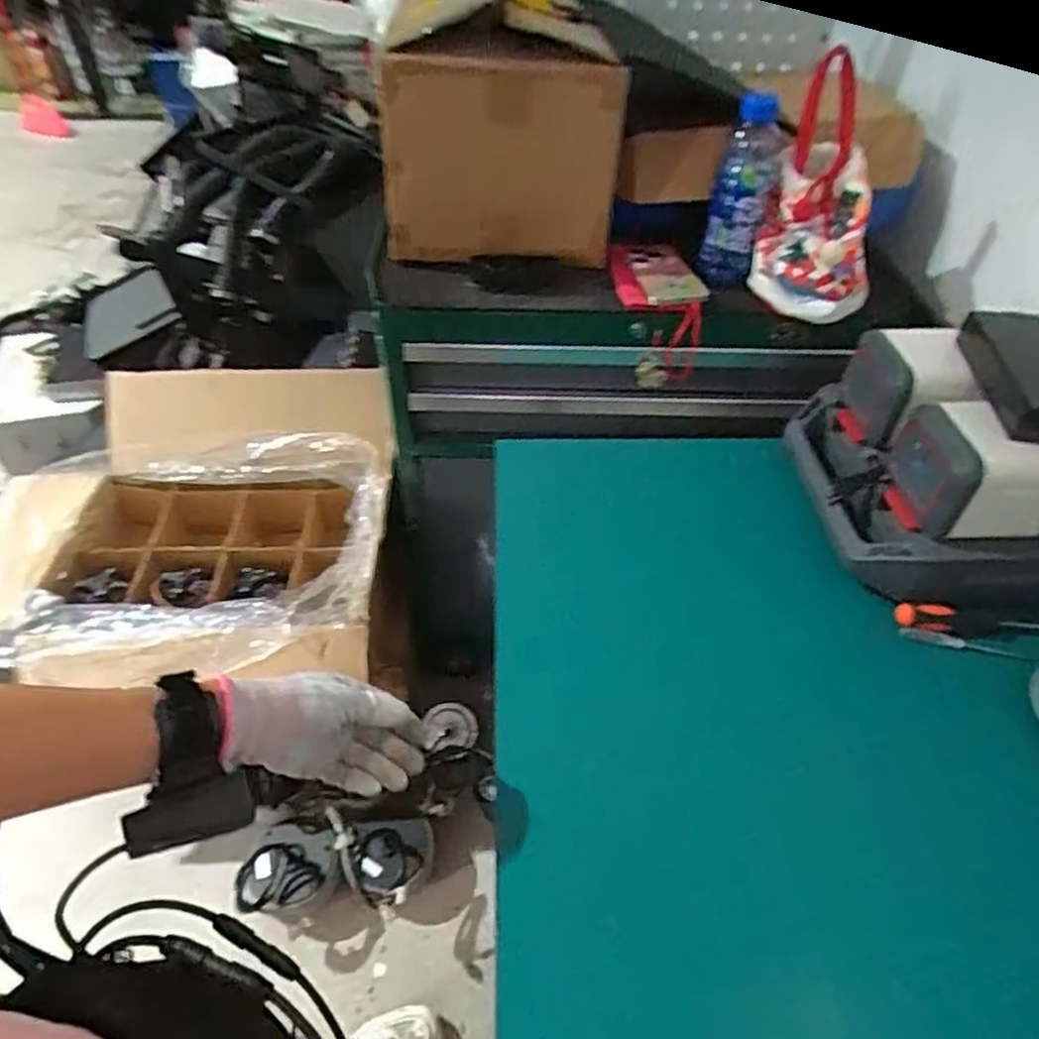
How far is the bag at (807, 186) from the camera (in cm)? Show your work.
Edge pixels: (832, 47), (827, 324)
Real size ≈ 33.0 cm
Size in pixels = √((832 − 827)² + (324 − 47)²) = 277 px
Focal length ≈ 690 px
Distance from the camera = focal length × real size ÷ size in pixels = 690 × 33.0 ÷ 277 = 82.2 cm
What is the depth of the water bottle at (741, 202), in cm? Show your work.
Edge pixels: (769, 93), (713, 288)
Real size ≈ 25.3 cm
Size in pixels = √((769 − 713)² + (288 − 93)²) = 203 px
Distance from the camera = focal length × real size ÷ size in pixels = 690 × 25.3 ÷ 203 = 86.0 cm
